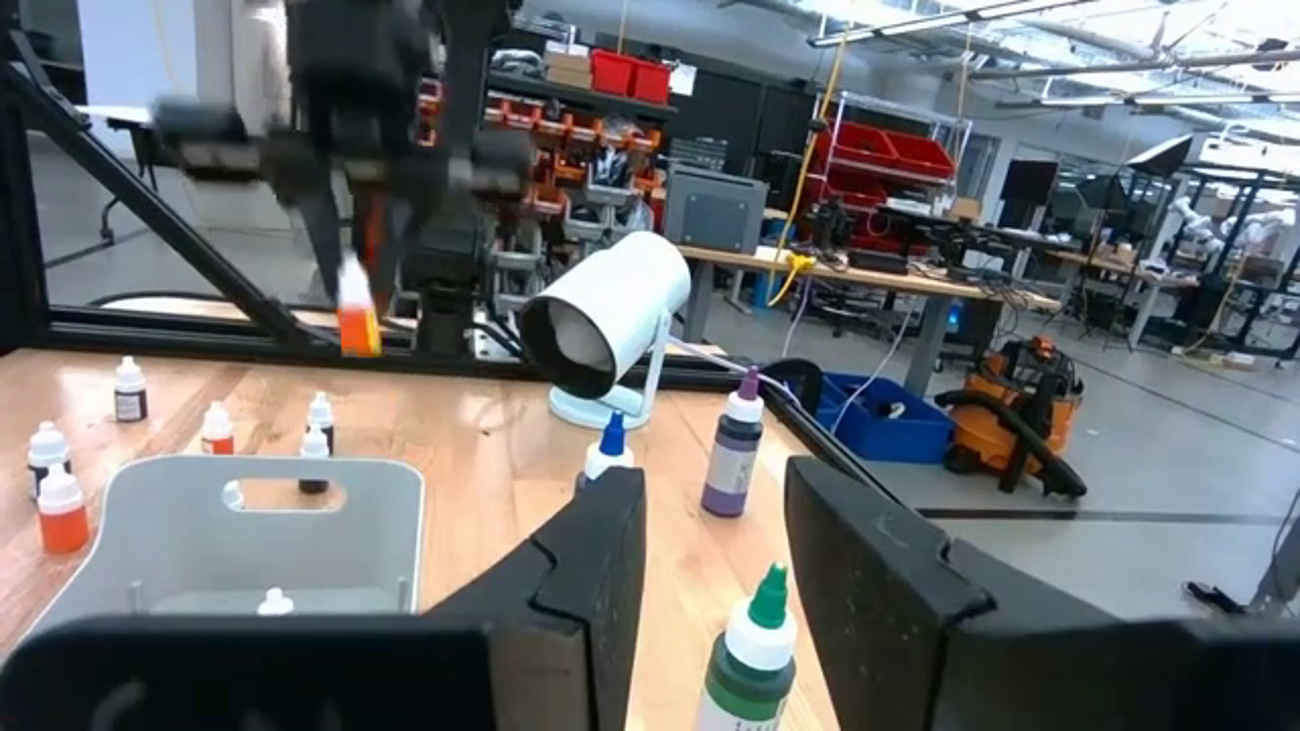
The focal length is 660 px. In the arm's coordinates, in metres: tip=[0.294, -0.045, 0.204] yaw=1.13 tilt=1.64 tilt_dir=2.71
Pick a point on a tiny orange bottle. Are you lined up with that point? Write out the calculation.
Tiny orange bottle: pixel (61, 504)
Where the gripper would land if lowered straight down: below the image
Offset right in the image ≈ -0.306 m
Offset up in the image ≈ 0.213 m
Image right, in the arm's axes = (cos(yaw), sin(yaw)) = (cos(1.13), sin(1.13)) = (0.427, 0.904)
Image up, in the arm's axes = (-sin(yaw), cos(yaw)) = (-0.904, 0.427)
Move = offset right × image right + offset up × image up = -0.306 × (0.427, 0.904) + 0.213 × (-0.904, 0.427) = (-0.323, -0.186) m
Target = tip + move = (0.294, -0.045) + (-0.323, -0.186) = (-0.029, -0.231) m
Length of the move = √((-0.323)² + (-0.186)²) = 0.373 m
Lined up (within 0.02 m)? 0.373 ≥ 0.02, so no
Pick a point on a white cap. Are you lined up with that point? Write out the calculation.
White cap: pixel (313, 439)
Where the gripper would land if lowered straight down: below the image
Offset right in the image ≈ -0.219 m
Offset up in the image ≈ 0.310 m
Image right, in the arm's axes = (cos(yaw), sin(yaw)) = (cos(1.13), sin(1.13)) = (0.427, 0.904)
Image up, in the arm's axes = (-sin(yaw), cos(yaw)) = (-0.904, 0.427)
Move = offset right × image right + offset up × image up = -0.219 × (0.427, 0.904) + 0.310 × (-0.904, 0.427) = (-0.374, -0.066) m
Target = tip + move = (0.294, -0.045) + (-0.374, -0.066) = (-0.080, -0.111) m
Length of the move = √((-0.374)² + (-0.066)²) = 0.380 m
Lined up (within 0.02 m)? 0.380 ≥ 0.02, so no
